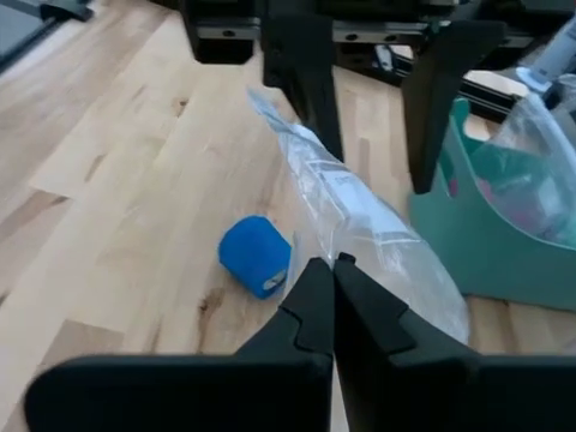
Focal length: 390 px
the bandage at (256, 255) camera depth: 12.7 inches.
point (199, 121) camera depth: 17.9 inches.
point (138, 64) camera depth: 19.4 inches.
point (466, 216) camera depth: 13.5 inches.
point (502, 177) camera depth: 14.8 inches.
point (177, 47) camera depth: 21.2 inches.
